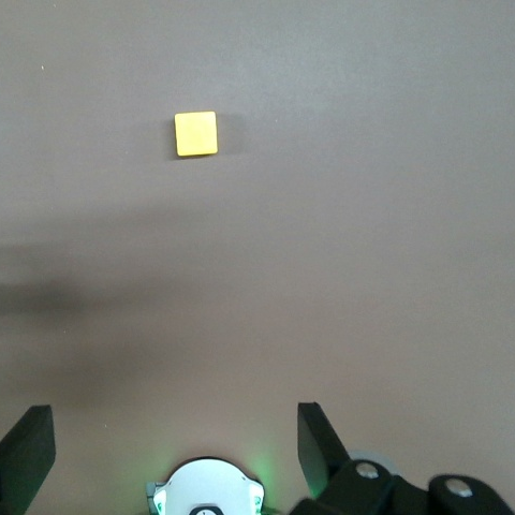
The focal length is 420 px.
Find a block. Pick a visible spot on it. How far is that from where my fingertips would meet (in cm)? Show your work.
Where the fingertips would meet: pixel (175, 410), depth ≈ 16.4 cm
Block: pixel (195, 133), depth ≈ 51.8 cm
Ahead = object depth - fingertip depth = 51.8 - 16.4 = 35.4 cm
Right of the fingertips ≈ 0.1 cm
Down from the fingertips ≈ -21.6 cm
Straight-line distance = √(ahead² + right² + down²) = √(35.4² + 0.1² + (-21.6)²) = 41.5 cm
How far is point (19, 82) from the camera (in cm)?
53.6
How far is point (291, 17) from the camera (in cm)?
51.4
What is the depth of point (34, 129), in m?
0.553
